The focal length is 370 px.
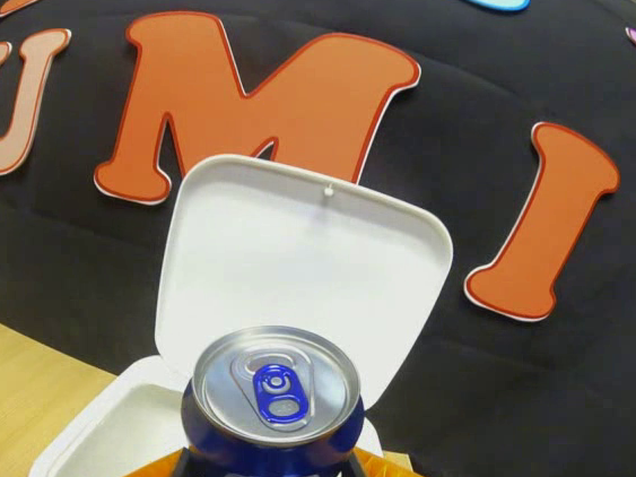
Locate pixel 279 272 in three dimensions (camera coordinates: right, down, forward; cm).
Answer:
(-2.5, 2.5, 23.2)

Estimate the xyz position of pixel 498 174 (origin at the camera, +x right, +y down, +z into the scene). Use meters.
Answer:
(0.209, -0.091, 0.379)

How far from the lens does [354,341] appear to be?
24.0 centimetres

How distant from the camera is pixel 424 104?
0.361 metres

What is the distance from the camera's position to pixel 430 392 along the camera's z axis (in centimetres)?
47.2

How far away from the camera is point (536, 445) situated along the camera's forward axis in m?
0.473

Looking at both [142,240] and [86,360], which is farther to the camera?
[86,360]

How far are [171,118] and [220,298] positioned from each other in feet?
0.861

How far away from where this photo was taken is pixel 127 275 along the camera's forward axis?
1.443ft

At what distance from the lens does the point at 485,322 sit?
1.421ft

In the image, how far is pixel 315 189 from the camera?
0.216 meters

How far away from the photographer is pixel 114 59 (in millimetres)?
352

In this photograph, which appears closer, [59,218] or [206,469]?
[206,469]

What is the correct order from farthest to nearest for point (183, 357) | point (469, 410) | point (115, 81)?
1. point (469, 410)
2. point (115, 81)
3. point (183, 357)

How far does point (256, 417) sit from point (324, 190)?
0.156 m

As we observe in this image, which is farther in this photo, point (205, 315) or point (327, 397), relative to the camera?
point (205, 315)

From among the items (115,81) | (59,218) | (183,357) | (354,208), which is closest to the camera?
(354,208)

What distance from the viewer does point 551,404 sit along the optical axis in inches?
18.34

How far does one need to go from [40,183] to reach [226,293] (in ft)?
1.299

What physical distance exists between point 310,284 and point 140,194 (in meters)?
0.283

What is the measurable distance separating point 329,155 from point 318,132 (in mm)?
30

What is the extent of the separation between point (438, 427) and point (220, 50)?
2.204ft

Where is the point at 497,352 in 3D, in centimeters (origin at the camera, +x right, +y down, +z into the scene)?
(26.0, 16.5, 44.6)
